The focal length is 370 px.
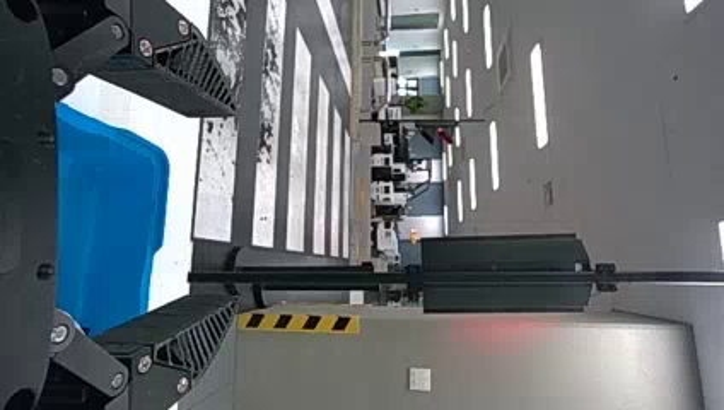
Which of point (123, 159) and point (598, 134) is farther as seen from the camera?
point (598, 134)

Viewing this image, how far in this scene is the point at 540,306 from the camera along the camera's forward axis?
5.165 feet

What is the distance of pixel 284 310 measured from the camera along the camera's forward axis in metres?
2.611

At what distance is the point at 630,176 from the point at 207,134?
112.21 inches

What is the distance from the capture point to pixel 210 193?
6.863 ft

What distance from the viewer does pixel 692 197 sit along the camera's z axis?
2100 mm

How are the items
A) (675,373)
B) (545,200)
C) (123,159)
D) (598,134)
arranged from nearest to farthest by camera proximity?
(123,159) → (675,373) → (598,134) → (545,200)

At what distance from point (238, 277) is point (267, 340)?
0.927 metres

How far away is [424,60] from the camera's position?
7292 mm

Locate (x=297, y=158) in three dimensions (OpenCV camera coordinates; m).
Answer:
(-0.684, -0.451, 3.679)

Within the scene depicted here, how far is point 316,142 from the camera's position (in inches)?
170.84

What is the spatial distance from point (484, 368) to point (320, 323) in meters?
1.035

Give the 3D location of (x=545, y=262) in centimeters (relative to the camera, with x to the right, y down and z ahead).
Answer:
(77.0, 25.3, 159.3)

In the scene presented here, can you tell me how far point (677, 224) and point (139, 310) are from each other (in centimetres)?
278.5

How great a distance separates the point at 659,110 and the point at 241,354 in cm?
314.2

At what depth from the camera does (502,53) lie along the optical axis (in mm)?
5368

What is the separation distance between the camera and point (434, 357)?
7.364ft

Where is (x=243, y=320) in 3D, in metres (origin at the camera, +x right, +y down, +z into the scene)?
(-0.829, 0.783, 2.477)

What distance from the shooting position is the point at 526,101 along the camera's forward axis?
4665mm

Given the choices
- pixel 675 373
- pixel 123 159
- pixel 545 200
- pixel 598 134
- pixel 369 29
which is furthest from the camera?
pixel 369 29

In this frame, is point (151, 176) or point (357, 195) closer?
point (151, 176)

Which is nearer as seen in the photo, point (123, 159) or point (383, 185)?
point (123, 159)

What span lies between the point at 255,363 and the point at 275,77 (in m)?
2.184
